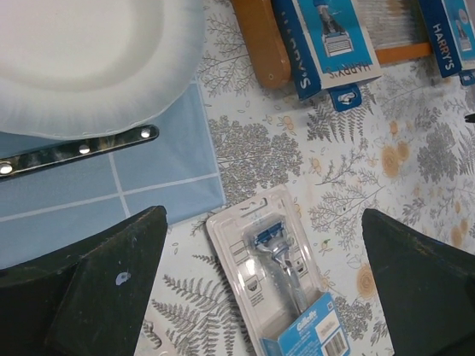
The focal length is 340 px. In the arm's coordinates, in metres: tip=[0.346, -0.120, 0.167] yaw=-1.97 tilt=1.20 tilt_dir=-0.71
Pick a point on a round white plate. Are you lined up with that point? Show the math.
Round white plate: at (101, 43)
Where the gripper would land if lowered straight down: (150, 229)
Offset right in the image ≈ -0.054 m
Offset up in the image ≈ 0.133 m
Image right, in the arm's axes = (cos(yaw), sin(yaw)) = (cos(-1.97), sin(-1.97)) = (-0.389, -0.921)
Image up, in the arm's axes = (-sin(yaw), cos(yaw)) = (0.921, -0.389)
Move = offset right × image right + offset up × image up = -0.054 × (-0.389, -0.921) + 0.133 × (0.921, -0.389) = (0.143, -0.002) m
New position = tip + move = (0.346, -0.120) + (0.143, -0.002) = (0.489, -0.122) m
Distance to move = √(0.143² + (-0.002)²) = 0.143 m
Lined up (within 0.02 m)? 0.143 ≥ 0.02, so no
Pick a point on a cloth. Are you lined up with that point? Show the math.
Cloth: at (54, 207)
Where the gripper would land if lowered straight down: (150, 229)
Offset right in the image ≈ -0.067 m
Offset up in the image ≈ 0.011 m
Image right, in the arm's axes = (cos(yaw), sin(yaw)) = (cos(-1.97), sin(-1.97)) = (-0.389, -0.921)
Image up, in the arm's axes = (-sin(yaw), cos(yaw)) = (0.921, -0.389)
Move = offset right × image right + offset up × image up = -0.067 × (-0.389, -0.921) + 0.011 × (0.921, -0.389) = (0.036, 0.057) m
New position = tip + move = (0.346, -0.120) + (0.036, 0.057) = (0.382, -0.063) m
Distance to move = √(0.036² + 0.057²) = 0.067 m
Lined up (within 0.02 m)? 0.067 ≥ 0.02, so no
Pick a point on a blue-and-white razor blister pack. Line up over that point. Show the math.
Blue-and-white razor blister pack: at (296, 333)
Where the gripper would land if lowered straight down: (150, 229)
Offset right in the image ≈ 0.131 m
Offset up in the image ≈ -0.089 m
Image right, in the arm's axes = (cos(yaw), sin(yaw)) = (cos(-1.97), sin(-1.97)) = (-0.389, -0.921)
Image up, in the arm's axes = (-sin(yaw), cos(yaw)) = (0.921, -0.389)
Move = offset right × image right + offset up × image up = 0.131 × (-0.389, -0.921) + (-0.089) × (0.921, -0.389) = (-0.133, -0.086) m
New position = tip + move = (0.346, -0.120) + (-0.133, -0.086) = (0.213, -0.206) m
Distance to move = √((-0.133)² + (-0.086)²) = 0.158 m
Lined up before the move (within 0.02 m)? 0.158 ≥ 0.02, so no
